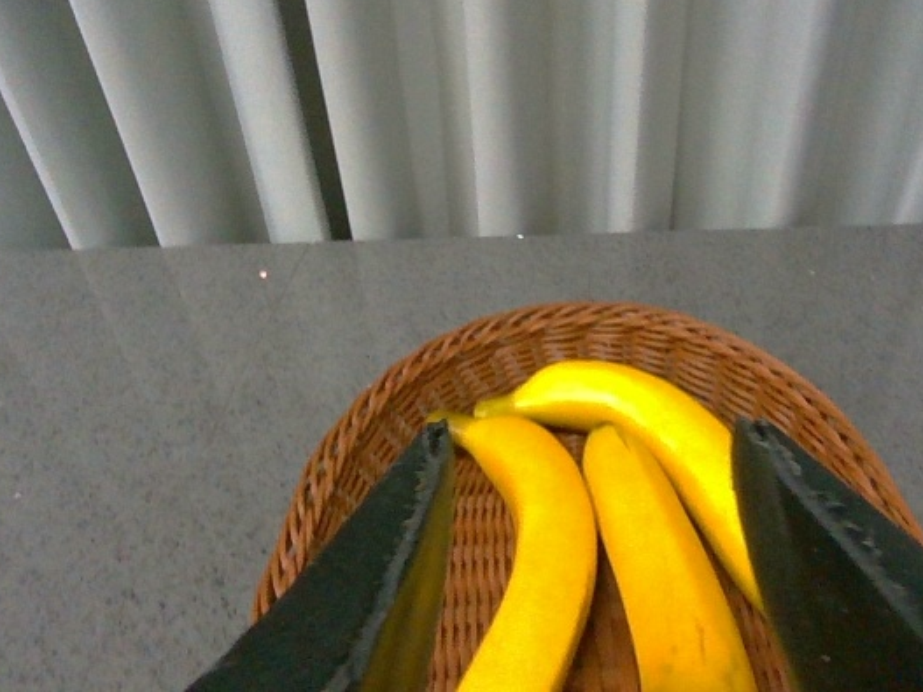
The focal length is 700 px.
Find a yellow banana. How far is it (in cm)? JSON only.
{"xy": [687, 638], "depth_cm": 25.5}
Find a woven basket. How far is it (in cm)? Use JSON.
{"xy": [484, 358], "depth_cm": 38.9}
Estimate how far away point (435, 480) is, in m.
0.08
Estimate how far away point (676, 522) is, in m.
0.30
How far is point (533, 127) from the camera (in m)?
0.58
